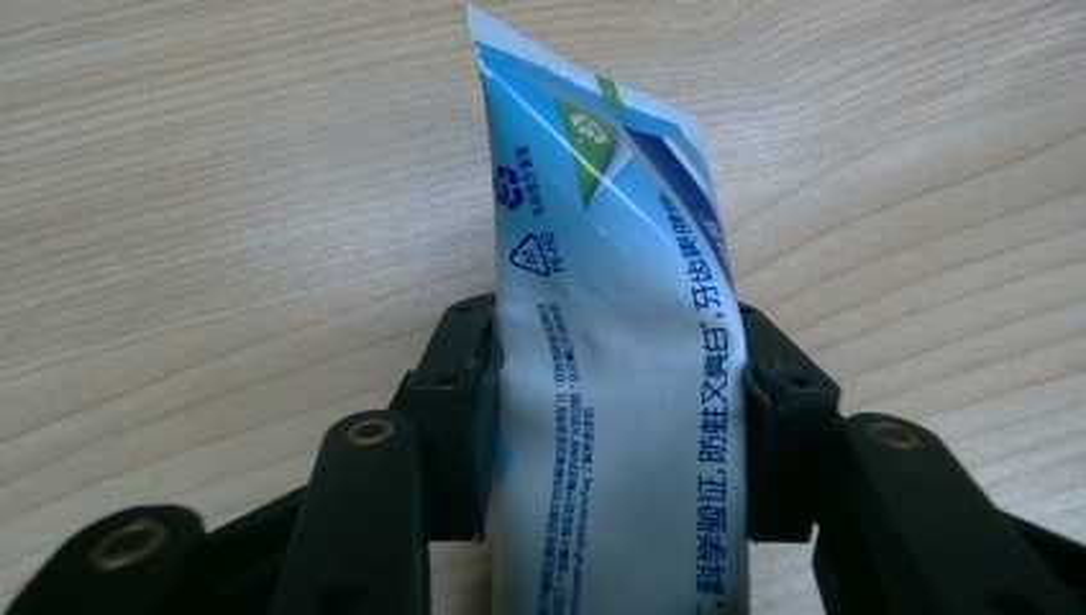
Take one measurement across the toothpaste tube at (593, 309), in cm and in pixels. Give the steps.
True size ≈ 3.2 cm
Endpoints: (498, 314), (736, 304)
Size in pixels = √((736 - 498)² + (314 - 304)²) = 238 px
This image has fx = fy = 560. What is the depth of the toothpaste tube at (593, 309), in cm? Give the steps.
Depth = focal length · true size / size in pixels = 560 · 3.2 / 238 = 7.5 cm
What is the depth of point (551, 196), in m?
0.072
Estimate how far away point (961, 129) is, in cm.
11.9
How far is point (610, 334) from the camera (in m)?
0.075
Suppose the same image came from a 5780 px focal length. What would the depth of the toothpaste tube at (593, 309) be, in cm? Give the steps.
Depth = focal length · true size / size in pixels = 5780 · 3.2 / 238 = 77.7 cm
